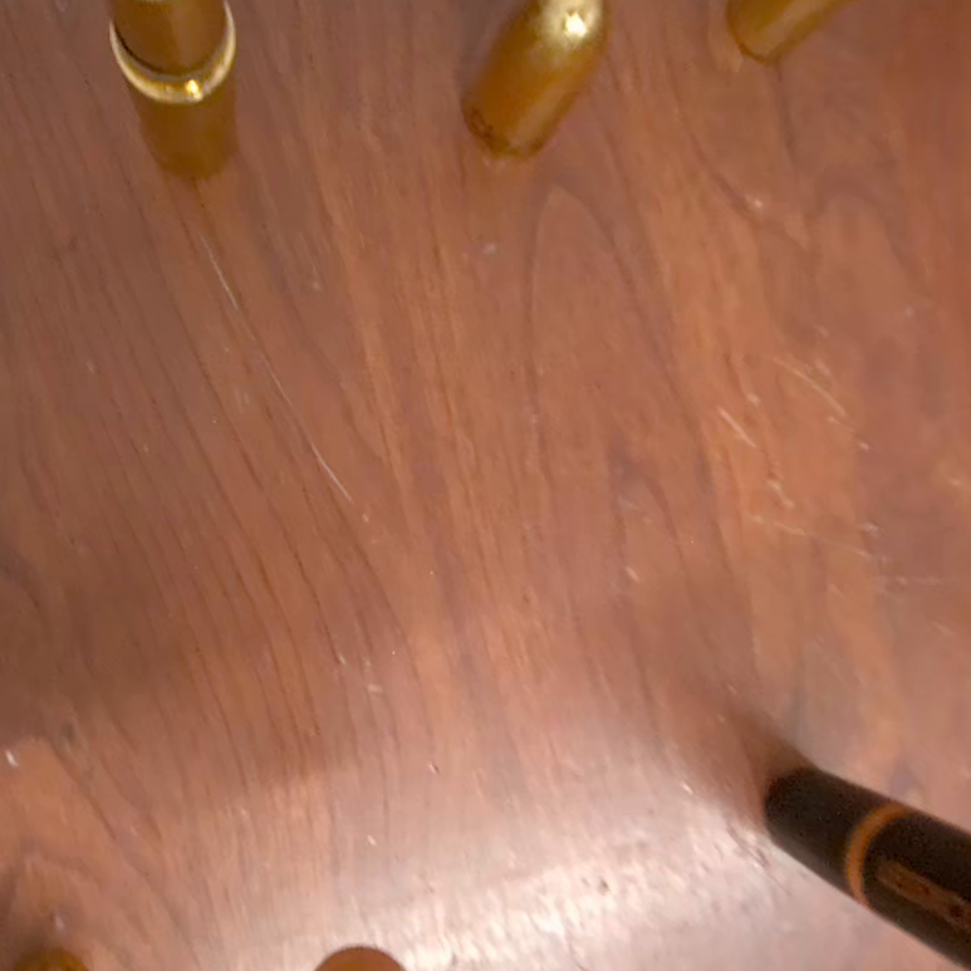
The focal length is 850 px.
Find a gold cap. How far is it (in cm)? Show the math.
Location: (553, 39)
Edges: (497, 35), (582, 89)
Size in pixels = √((582 - 497)² + (89 - 35)²) = 101 px
True size ≈ 1.8 cm
Depth = focal length · true size / size in pixels = 850 · 1.8 / 101 = 15.1 cm
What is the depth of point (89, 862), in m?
0.174
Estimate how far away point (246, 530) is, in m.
0.175
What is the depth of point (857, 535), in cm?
18.9
